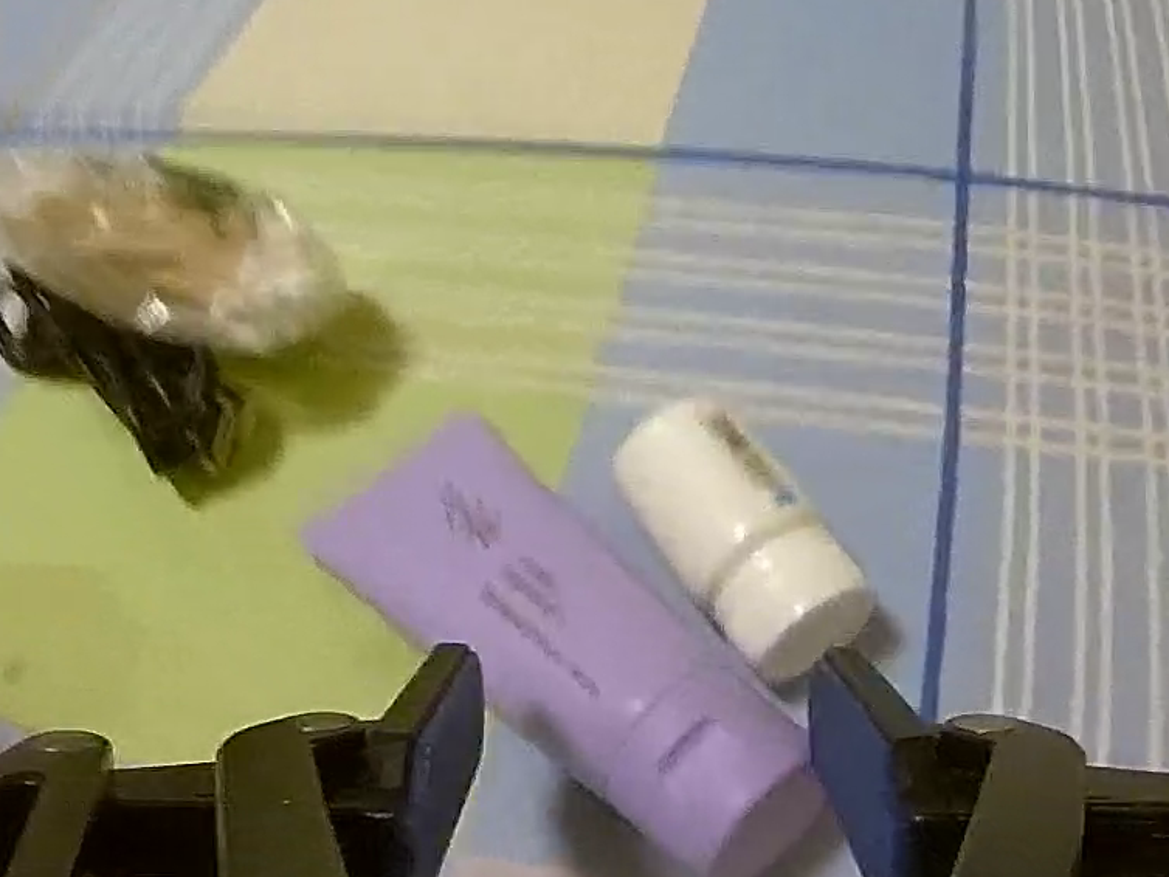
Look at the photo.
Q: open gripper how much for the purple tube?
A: 3.3 cm
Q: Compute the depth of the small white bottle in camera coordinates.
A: 18.8 cm
